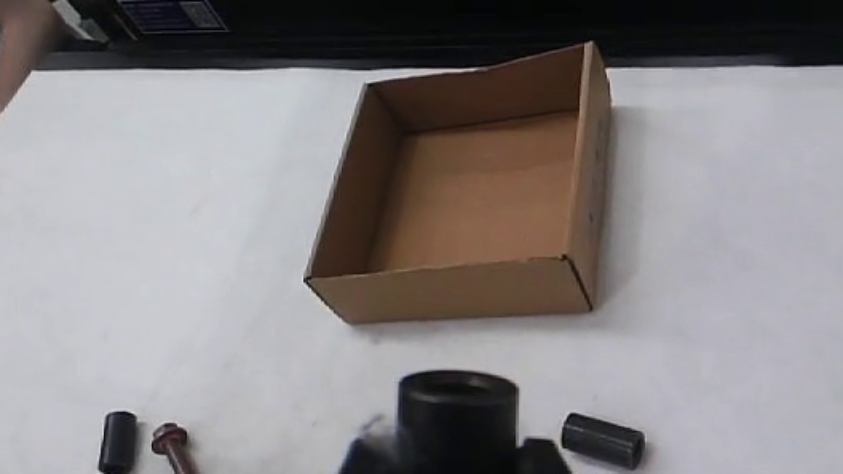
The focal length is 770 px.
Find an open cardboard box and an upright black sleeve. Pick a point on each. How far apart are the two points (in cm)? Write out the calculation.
Open cardboard box: at (474, 284), depth ≈ 38.9 cm
Upright black sleeve: at (457, 406), depth ≈ 10.4 cm
Difference across the image ≈ 1.6 cm
Depth difference = 38.9 − 10.4 = 28.5 cm
Total distance = √(difference across the image² + depth difference²) = √(1.6² + 28.5²) = 28.5 cm
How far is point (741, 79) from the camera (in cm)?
44.2
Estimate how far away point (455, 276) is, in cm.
38.5
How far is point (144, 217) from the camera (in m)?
0.578
